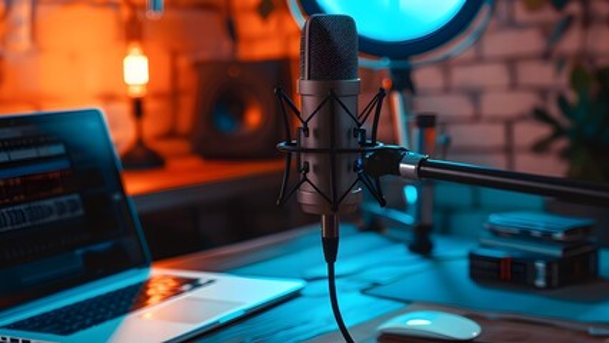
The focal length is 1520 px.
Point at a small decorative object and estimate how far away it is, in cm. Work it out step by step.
Location: (136, 96)
Opposite edges: (133, 45), (142, 167)
Apparent size = √((142 − 133)² + (167 − 45)²) = 122 px
Real size ≈ 23.0 cm
Depth = focal length × real size / apparent size = 1520 × 23.0 / 122 = 286.6 cm
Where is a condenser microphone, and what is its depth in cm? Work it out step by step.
Location: (328, 117)
Opposite edges: (328, 15), (330, 235)
Apparent size = √((330 − 328)² + (235 − 15)²) = 220 px
Real size ≈ 20.5 cm
Depth = focal length × real size / apparent size = 1520 × 20.5 / 220 = 141.6 cm
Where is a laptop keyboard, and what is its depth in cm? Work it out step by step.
Location: (107, 306)
Opposite edges: (3, 327), (212, 280)
Apparent size = √((212 − 3)² + (327 − 280)²) = 214 px
Real size ≈ 22.4 cm
Depth = focal length × real size / apparent size = 1520 × 22.4 / 214 = 159.1 cm
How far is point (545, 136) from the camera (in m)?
2.981
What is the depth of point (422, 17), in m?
1.936
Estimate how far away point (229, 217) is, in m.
2.769
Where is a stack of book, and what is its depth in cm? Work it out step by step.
Location: (535, 250)
Opposite edges: (469, 252), (596, 249)
Apparent size = √((596 − 469)² + (252 − 249)²) = 127 px
Real size ≈ 14.5 cm
Depth = focal length × real size / apparent size = 1520 × 14.5 / 127 = 173.5 cm
